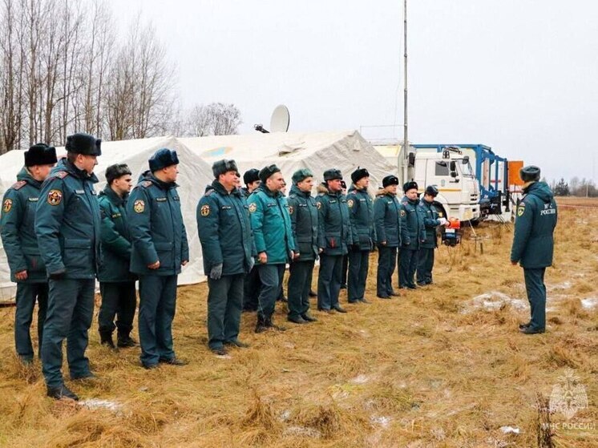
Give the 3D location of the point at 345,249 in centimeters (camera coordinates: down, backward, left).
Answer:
(34, -734, -62)

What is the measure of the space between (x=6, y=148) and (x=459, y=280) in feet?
49.4

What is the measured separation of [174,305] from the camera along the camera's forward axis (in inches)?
199

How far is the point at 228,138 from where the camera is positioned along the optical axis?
1462 cm

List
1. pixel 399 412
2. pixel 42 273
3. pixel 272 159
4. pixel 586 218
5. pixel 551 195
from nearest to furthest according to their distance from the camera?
pixel 399 412 < pixel 42 273 < pixel 551 195 < pixel 272 159 < pixel 586 218

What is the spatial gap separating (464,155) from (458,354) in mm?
14064

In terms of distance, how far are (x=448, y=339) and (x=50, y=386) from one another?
394 centimetres

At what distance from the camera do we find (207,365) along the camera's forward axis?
16.4 ft

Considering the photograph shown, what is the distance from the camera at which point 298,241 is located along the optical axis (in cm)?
673

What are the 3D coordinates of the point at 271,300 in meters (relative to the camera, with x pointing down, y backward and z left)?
(0.87, -6.24, 0.31)

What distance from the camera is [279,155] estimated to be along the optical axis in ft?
41.1

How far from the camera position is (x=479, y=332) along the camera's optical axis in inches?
247

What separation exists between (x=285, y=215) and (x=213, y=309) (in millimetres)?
1474

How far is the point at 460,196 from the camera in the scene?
17.3 meters

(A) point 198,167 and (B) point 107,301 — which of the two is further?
(A) point 198,167

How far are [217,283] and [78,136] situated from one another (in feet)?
6.42

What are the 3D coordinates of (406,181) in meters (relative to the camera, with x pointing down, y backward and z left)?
(-1.27, -16.45, -3.21)

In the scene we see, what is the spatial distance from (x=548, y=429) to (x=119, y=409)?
9.17 feet

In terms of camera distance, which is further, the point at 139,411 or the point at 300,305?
the point at 300,305

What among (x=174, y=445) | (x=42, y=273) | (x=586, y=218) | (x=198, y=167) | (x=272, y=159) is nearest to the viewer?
(x=174, y=445)

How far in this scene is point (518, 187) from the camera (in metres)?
25.0

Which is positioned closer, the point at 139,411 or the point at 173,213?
the point at 139,411

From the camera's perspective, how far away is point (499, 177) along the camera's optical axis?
23.7 metres
